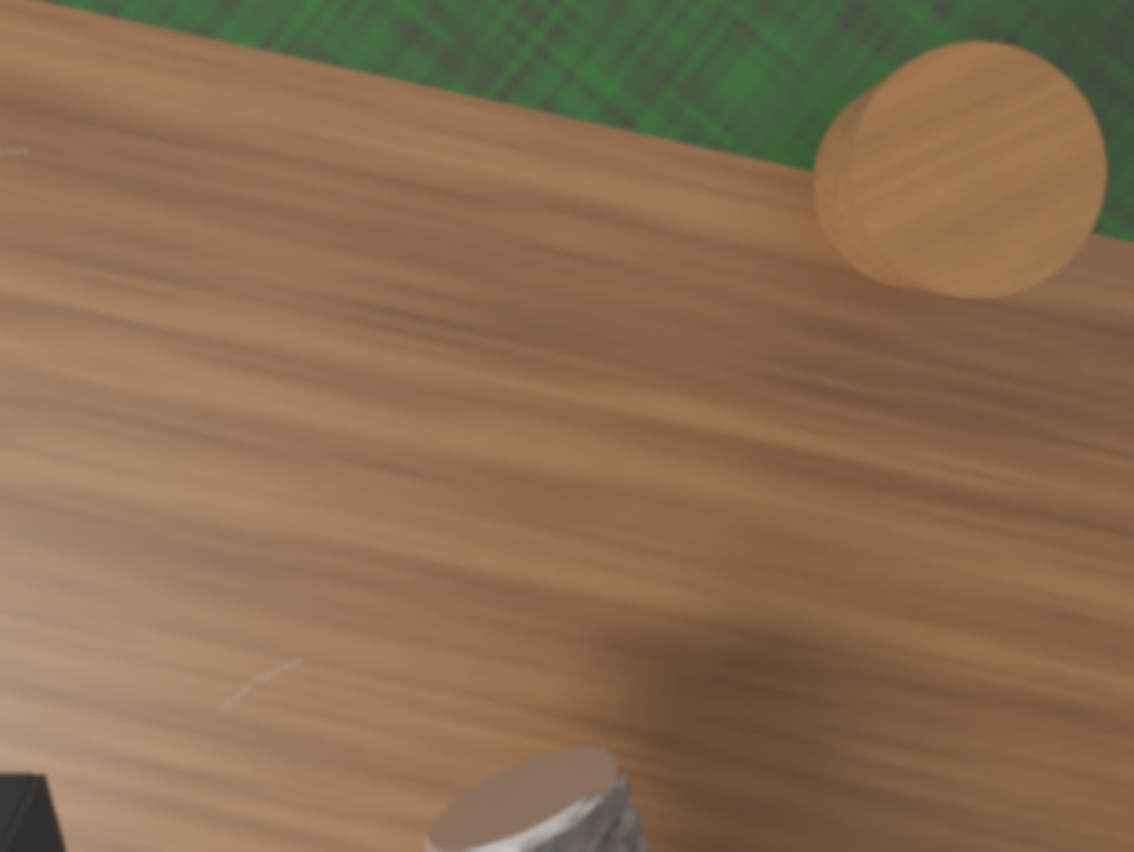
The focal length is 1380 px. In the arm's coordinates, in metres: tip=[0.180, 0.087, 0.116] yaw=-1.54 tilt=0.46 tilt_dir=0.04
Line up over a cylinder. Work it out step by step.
Cylinder: at (963, 172)
Going straight down, the gripper lands at: (643, 547)
Gap right in the image ≈ 0.038 m
Gap up in the image ≈ 0.050 m
Image right, in the arm's axes = (cos(yaw), sin(yaw)) = (cos(-1.54), sin(-1.54)) = (0.031, -1.000)
Image up, in the arm's axes = (-sin(yaw), cos(yaw)) = (1.000, 0.031)
Move = gap right * image right + gap up * image up = 0.038 * (0.031, -1.000) + 0.050 * (1.000, 0.031) = (0.051, -0.036) m
New position = tip + move = (0.180, 0.087) + (0.051, -0.036) = (0.231, 0.051) m
Length of the move = sqrt(0.051^2 + (-0.036)^2) = 0.062 m
Lined up already (within 0.02 m)? 0.062 >= 0.02, so no
